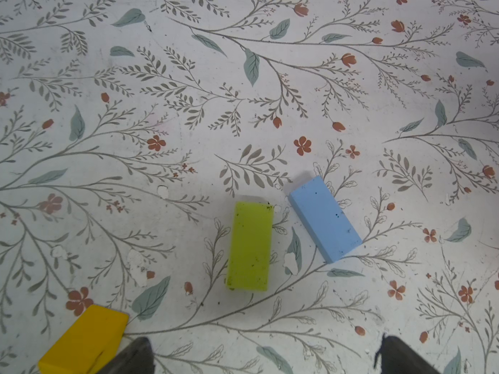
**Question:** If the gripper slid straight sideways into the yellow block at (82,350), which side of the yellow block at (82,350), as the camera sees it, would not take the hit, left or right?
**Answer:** left

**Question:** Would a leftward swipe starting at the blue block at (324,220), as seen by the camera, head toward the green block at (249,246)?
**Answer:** yes

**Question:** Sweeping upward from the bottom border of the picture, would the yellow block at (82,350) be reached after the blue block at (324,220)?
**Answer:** no

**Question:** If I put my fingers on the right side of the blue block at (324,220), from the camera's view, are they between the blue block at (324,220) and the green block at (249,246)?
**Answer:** no

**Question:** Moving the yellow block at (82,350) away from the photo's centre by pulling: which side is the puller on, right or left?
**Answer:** left

